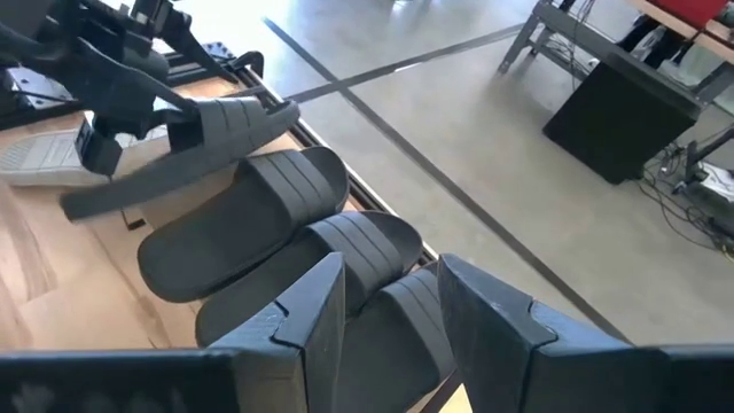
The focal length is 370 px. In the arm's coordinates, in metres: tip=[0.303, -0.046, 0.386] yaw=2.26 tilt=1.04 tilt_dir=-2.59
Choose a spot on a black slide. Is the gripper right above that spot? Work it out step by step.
Black slide: at (289, 189)
Going straight down, the gripper lands at: (310, 407)
Offset right in the image ≈ -0.042 m
Offset up in the image ≈ 0.190 m
Image right, in the arm's axes = (cos(yaw), sin(yaw)) = (cos(2.26), sin(2.26)) = (-0.636, 0.772)
Image up, in the arm's axes = (-sin(yaw), cos(yaw)) = (-0.772, -0.636)
Move = offset right · image right + offset up · image up = -0.042 · (-0.636, 0.772) + 0.190 · (-0.772, -0.636) = (-0.120, -0.153) m
New position = tip + move = (0.303, -0.046) + (-0.120, -0.153) = (0.183, -0.199) m
Length of the move = √((-0.120)² + (-0.153)²) = 0.194 m
Lined up (within 0.02 m)? 0.194 ≥ 0.02, so no
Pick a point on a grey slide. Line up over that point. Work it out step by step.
Grey slide: at (235, 126)
Going straight down, the gripper lands at: (310, 407)
Offset right in the image ≈ -0.101 m
Offset up in the image ≈ 0.230 m
Image right, in the arm's axes = (cos(yaw), sin(yaw)) = (cos(2.26), sin(2.26)) = (-0.636, 0.772)
Image up, in the arm's axes = (-sin(yaw), cos(yaw)) = (-0.772, -0.636)
Move = offset right · image right + offset up · image up = -0.101 · (-0.636, 0.772) + 0.230 · (-0.772, -0.636) = (-0.113, -0.224) m
New position = tip + move = (0.303, -0.046) + (-0.113, -0.224) = (0.190, -0.270) m
Length of the move = √((-0.113)² + (-0.224)²) = 0.251 m
Lined up already (within 0.02 m)? 0.251 ≥ 0.02, so no
